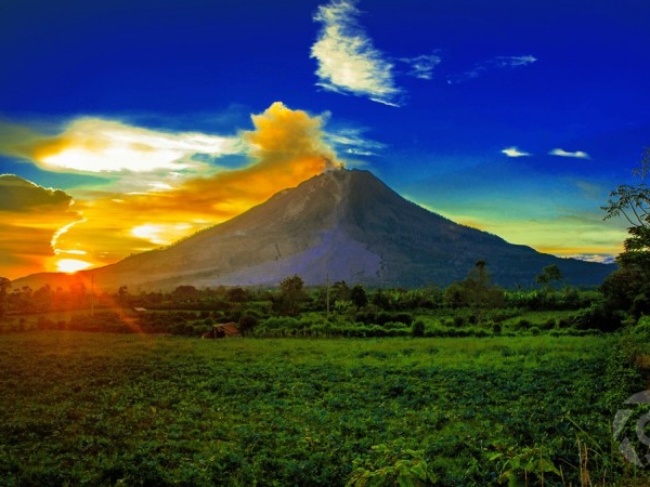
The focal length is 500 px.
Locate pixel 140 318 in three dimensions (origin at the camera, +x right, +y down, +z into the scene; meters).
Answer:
(-16.97, 6.95, 46.53)

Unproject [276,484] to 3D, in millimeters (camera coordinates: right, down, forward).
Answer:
(-737, 3698, 7690)

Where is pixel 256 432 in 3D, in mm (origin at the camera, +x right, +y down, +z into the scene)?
(-1463, 4034, 10708)

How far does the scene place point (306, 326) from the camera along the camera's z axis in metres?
41.4

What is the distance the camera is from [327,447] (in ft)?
31.1

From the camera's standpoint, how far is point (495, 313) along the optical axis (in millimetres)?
50368

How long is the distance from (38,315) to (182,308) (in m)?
14.0

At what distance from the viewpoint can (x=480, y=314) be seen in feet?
150

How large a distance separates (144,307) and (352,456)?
53891mm

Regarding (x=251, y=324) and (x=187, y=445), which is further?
(x=251, y=324)

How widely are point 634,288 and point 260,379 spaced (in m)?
28.0

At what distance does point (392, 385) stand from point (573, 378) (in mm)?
6291

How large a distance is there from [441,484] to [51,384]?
47.5 feet

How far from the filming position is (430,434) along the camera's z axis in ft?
34.2

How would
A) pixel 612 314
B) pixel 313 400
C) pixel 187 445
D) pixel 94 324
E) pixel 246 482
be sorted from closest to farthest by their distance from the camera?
1. pixel 246 482
2. pixel 187 445
3. pixel 313 400
4. pixel 612 314
5. pixel 94 324

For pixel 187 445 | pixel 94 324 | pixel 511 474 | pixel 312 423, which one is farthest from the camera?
pixel 94 324

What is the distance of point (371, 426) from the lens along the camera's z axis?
11106mm

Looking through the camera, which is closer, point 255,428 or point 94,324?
point 255,428

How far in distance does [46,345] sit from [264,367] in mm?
15783

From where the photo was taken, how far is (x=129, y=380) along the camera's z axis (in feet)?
59.2

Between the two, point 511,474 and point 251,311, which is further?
point 251,311

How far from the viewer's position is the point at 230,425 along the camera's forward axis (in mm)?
11549

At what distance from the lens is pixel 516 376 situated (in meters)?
17.8
